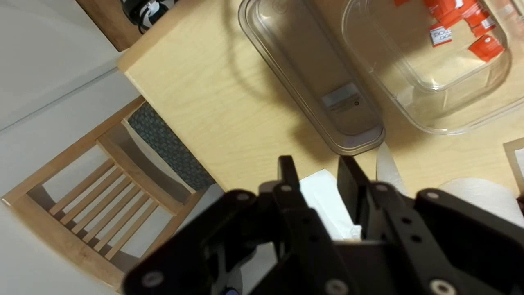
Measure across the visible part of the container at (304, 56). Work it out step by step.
Actual size ≈ 9.7 cm
Edge pixels: (288, 90), (343, 49)
Size in pixels = √((343 - 288)² + (90 - 49)²) = 69 px
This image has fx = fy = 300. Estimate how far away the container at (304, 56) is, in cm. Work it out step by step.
Distance = focal length · actual size / size in pixels = 300 · 9.7 / 69 = 42.2 cm
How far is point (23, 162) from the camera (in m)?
0.95
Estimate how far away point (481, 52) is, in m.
0.35
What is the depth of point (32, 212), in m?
0.90
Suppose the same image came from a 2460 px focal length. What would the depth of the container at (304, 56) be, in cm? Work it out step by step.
Distance = focal length · actual size / size in pixels = 2460 · 9.7 / 69 = 345.8 cm
